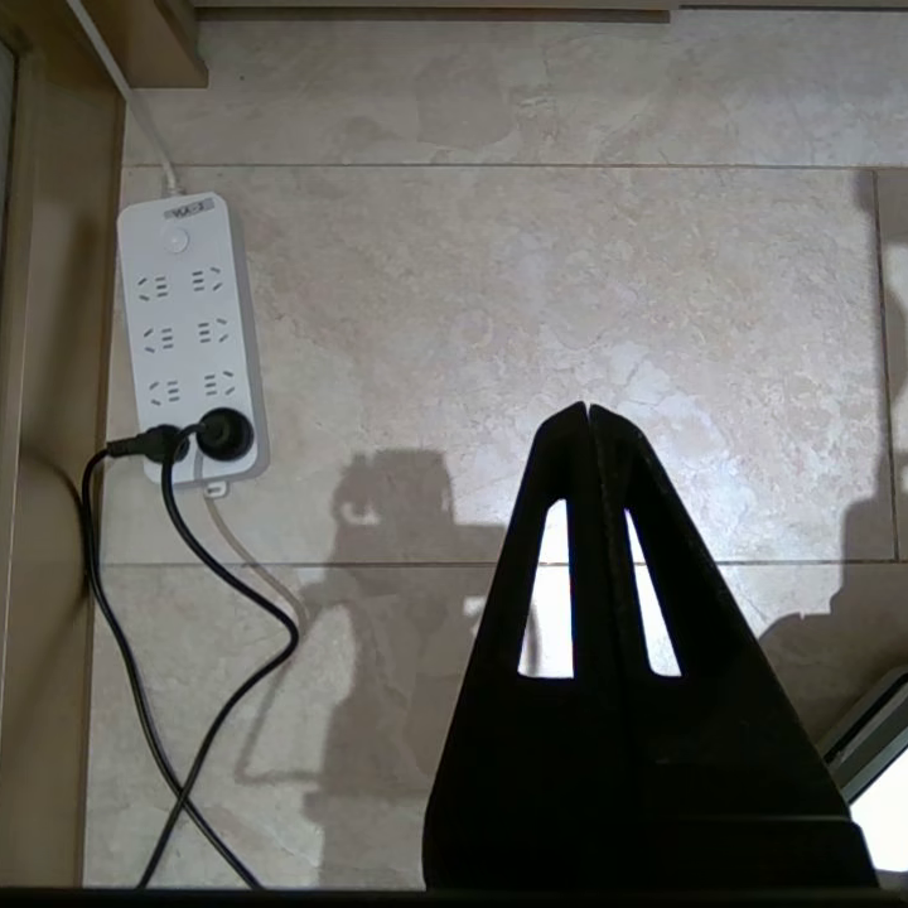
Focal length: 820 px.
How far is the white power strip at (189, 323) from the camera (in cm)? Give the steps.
True span ~ 22.8 cm
Endpoints: (174, 199), (210, 485)
Apparent span = sqrt((210 - 174)**2 + (485 - 199)**2) = 288 px
Distance = focal length * true span / apparent span = 820 * 22.8 / 288 = 64.9 cm
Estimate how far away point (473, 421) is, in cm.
66.3
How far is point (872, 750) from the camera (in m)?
0.41
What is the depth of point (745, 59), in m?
0.70
